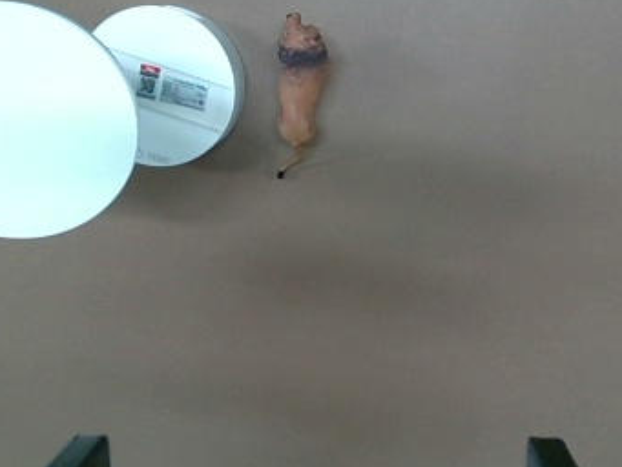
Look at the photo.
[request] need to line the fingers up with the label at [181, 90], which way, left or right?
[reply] Left
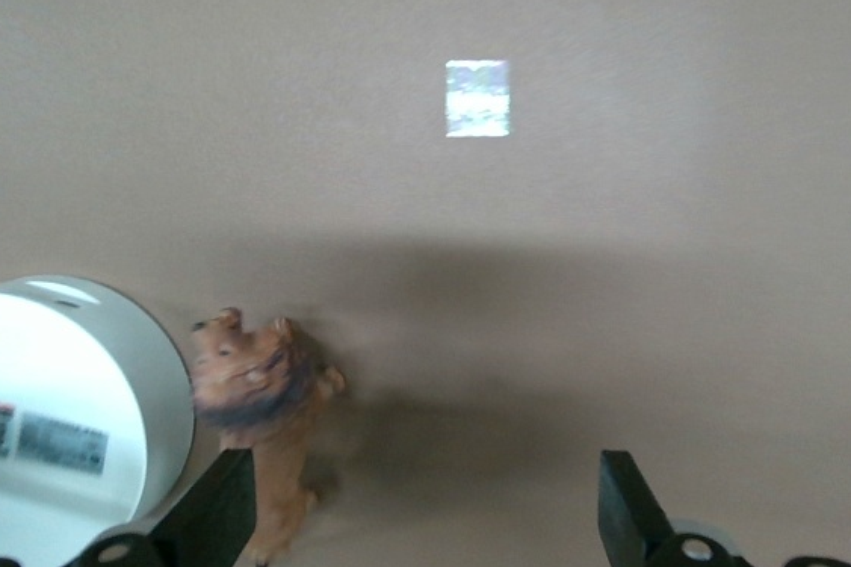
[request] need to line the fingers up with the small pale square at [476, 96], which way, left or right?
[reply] Right
